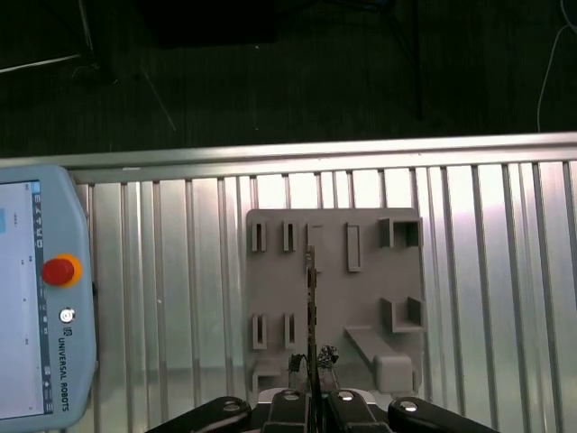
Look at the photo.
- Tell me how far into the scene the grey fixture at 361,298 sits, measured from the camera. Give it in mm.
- The grey fixture at 361,298 sits about 427 millimetres away.
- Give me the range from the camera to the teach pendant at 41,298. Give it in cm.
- Its depth is about 39.6 centimetres.
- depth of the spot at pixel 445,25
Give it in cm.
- Roughly 128.5 centimetres.
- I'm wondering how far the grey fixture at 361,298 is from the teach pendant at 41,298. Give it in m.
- Estimated: 0.365 metres.
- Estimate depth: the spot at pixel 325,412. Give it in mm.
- I'd estimate 120 millimetres.
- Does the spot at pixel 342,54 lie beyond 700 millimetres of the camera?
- yes
